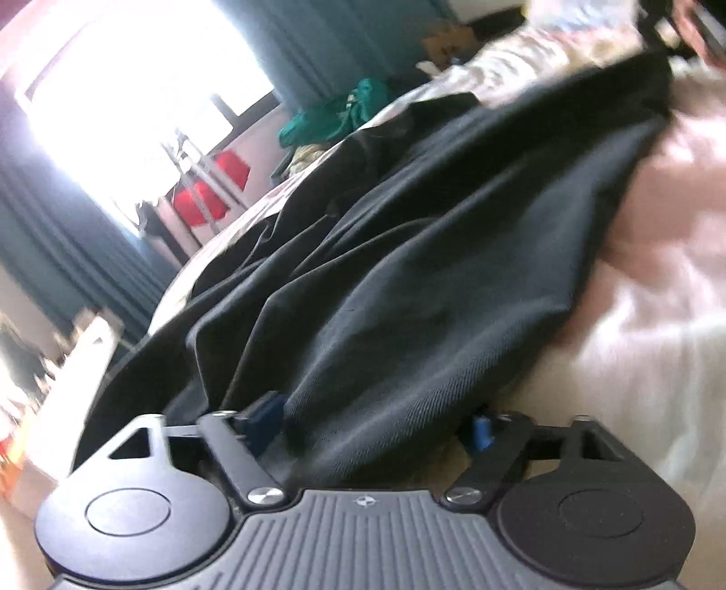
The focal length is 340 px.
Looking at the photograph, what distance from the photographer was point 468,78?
25.04 inches

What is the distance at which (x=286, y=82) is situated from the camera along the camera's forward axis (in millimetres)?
1499

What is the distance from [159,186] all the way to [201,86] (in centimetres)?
67.6

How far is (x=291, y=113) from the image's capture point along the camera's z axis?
64.19 inches

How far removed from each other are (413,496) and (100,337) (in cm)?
189.6

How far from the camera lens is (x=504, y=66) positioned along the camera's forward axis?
594mm

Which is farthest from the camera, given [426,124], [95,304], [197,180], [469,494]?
[95,304]

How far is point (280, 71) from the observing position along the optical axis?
1451 millimetres

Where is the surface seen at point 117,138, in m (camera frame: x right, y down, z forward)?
(-1.528, -1.108, 1.442)

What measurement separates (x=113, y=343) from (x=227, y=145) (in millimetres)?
1300

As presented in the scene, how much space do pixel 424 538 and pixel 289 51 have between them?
206.8 centimetres

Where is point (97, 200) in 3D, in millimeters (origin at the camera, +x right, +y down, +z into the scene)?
(-1529, -673, 1394)

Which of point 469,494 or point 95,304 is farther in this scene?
point 95,304

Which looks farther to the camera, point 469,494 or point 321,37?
point 321,37

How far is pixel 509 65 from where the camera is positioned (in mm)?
588

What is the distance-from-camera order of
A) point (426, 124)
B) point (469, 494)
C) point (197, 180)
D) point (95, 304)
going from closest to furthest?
point (469, 494), point (426, 124), point (197, 180), point (95, 304)

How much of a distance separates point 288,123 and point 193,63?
2.581ft

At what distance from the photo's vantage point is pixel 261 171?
1.753 meters

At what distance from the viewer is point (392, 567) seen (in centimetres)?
4.3

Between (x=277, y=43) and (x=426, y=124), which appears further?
(x=277, y=43)

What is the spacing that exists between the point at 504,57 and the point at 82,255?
2236 millimetres

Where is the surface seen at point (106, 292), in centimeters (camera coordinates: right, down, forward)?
(-158.2, -16.0, 161.9)

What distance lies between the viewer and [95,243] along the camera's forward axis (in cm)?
148.4
